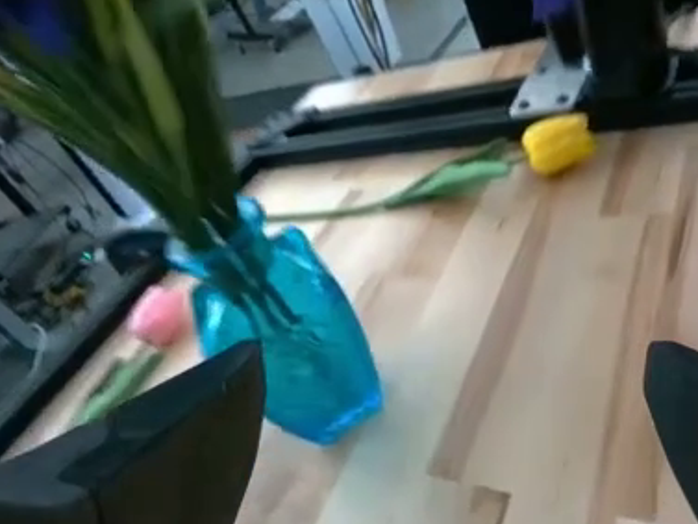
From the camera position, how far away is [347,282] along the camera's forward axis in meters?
0.419

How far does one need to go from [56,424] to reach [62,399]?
2.6 cm

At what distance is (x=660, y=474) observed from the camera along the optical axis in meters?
0.226

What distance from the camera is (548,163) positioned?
0.393 m

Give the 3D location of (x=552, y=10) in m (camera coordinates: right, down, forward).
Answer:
(0.107, -0.133, 0.306)

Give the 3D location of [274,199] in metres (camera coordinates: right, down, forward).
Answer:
(-0.067, -0.058, 0.564)

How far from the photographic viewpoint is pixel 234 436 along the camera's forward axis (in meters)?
0.092

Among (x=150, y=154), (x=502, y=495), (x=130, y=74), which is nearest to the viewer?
(x=130, y=74)

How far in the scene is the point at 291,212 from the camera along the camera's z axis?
531 mm

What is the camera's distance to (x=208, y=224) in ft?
0.830

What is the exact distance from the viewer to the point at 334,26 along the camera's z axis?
315.8 cm

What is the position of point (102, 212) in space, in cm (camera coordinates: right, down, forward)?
(-128.3, -26.3, 327.1)

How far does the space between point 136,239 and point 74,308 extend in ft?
7.459

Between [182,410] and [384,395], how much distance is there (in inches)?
10.03

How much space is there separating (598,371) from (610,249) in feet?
0.286

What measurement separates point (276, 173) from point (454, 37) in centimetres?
271.9

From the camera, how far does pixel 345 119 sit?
0.597 meters

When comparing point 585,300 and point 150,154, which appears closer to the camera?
point 150,154

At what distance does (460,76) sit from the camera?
582mm

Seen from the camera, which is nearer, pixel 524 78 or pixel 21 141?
pixel 524 78

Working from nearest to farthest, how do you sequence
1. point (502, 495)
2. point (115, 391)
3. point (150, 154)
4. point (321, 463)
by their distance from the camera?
point (150, 154) → point (502, 495) → point (321, 463) → point (115, 391)

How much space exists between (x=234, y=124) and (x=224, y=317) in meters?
3.453

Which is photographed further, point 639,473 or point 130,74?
point 639,473
